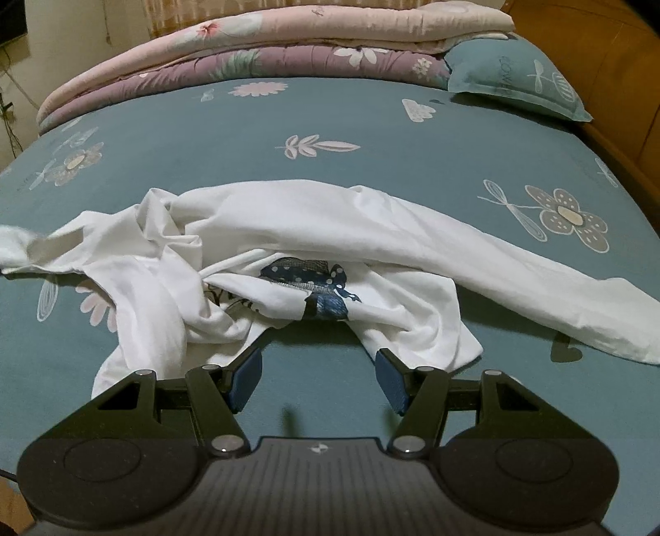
What's the distance from my viewpoint to the white long-sleeved shirt near (288, 230)? Give it in inches. Digits only.
=> 8.5
From where this photo was taken, how far away is the teal bedsheet near (330, 123)? Give it in inches. Digits only.
=> 19.0
In this picture, how far from the camera is the teal pillow near (515, 78)? Give it in inches. Digits only.
=> 20.4
